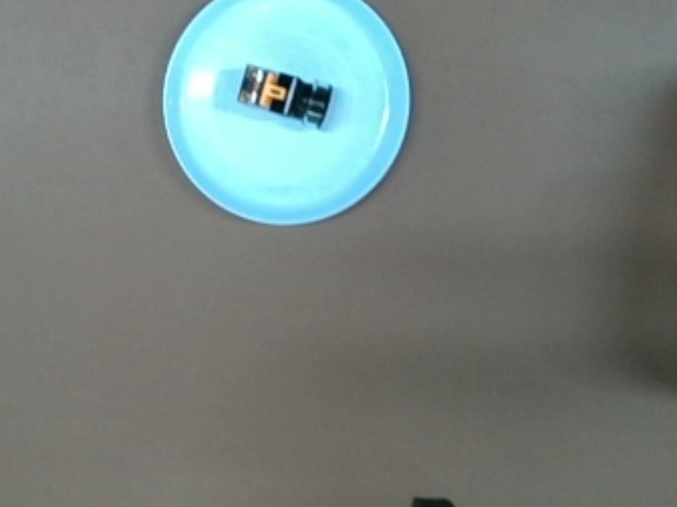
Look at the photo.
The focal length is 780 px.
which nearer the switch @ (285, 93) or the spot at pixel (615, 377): the switch @ (285, 93)
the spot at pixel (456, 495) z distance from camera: 662 mm
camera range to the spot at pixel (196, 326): 625 mm
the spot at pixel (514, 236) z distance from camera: 634 mm
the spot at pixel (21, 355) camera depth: 618 mm
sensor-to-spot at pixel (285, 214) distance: 604 mm
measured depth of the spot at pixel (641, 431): 664 mm
